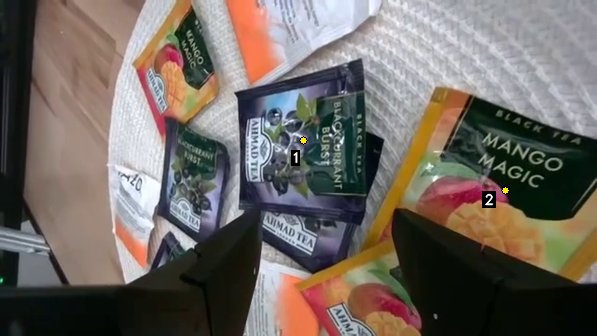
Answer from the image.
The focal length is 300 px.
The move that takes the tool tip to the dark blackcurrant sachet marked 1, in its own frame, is 1.1cm to the left, 1.8cm up and 4.4cm forward.
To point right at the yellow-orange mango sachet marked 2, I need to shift 5.6cm to the right and 1.4cm up.
